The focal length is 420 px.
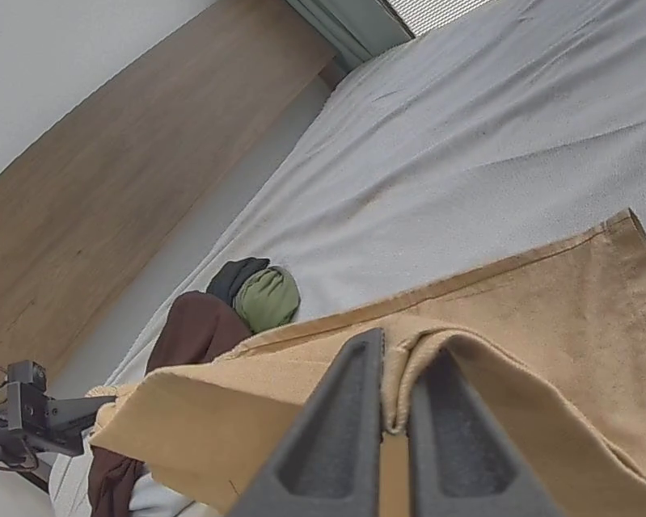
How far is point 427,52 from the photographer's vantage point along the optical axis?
921mm

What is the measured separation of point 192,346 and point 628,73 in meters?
0.67

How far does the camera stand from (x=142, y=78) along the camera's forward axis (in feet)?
3.34

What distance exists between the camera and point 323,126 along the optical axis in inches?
42.99

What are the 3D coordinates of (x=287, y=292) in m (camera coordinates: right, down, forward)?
(-0.048, 0.047, 0.595)

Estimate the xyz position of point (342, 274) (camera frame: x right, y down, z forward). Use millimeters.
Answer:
(25, 21, 561)

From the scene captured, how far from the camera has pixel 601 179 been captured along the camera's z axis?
0.32 m

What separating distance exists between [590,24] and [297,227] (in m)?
0.59

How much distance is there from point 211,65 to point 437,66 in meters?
0.66

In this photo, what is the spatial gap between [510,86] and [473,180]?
0.19 m

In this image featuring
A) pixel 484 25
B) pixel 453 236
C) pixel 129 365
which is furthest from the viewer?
pixel 129 365

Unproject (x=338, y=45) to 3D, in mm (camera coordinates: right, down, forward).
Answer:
(38, -694, 1269)

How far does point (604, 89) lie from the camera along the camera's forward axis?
37.5 centimetres

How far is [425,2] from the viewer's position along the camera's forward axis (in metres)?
1.09

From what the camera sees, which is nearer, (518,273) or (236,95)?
(518,273)

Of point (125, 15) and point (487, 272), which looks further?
point (125, 15)

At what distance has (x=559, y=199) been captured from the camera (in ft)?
1.15

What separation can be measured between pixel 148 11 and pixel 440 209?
109.4 cm

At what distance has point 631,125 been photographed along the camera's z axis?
0.32 meters

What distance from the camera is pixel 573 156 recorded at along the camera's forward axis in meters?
0.36

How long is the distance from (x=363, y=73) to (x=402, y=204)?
32.94 inches

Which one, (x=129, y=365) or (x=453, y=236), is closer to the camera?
(x=453, y=236)

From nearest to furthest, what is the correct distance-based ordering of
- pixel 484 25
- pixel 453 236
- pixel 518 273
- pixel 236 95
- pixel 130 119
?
pixel 518 273, pixel 453 236, pixel 484 25, pixel 130 119, pixel 236 95
